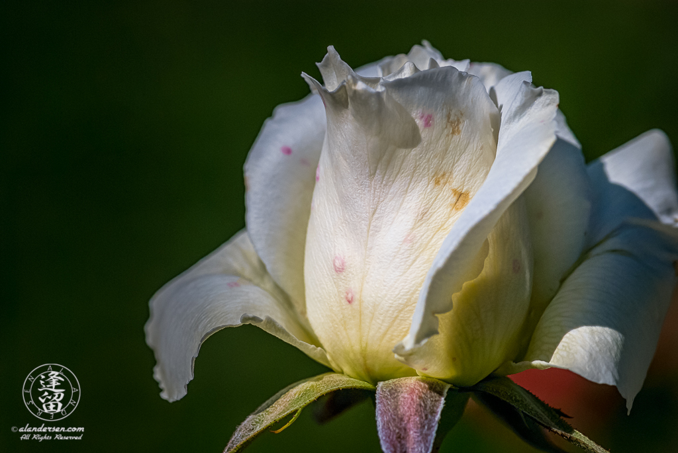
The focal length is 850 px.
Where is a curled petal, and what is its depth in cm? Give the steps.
Position in the image: (388, 204)
Edge pixels: (339, 364), (432, 69)
Apparent size = √((432 − 339)² + (364 − 69)²) = 309 px
Real size ≈ 4.6 cm
Distance = focal length × real size / apparent size = 850 × 4.6 / 309 = 12.7 cm
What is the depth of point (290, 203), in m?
0.154
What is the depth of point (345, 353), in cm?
13.3
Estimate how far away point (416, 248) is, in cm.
12.5
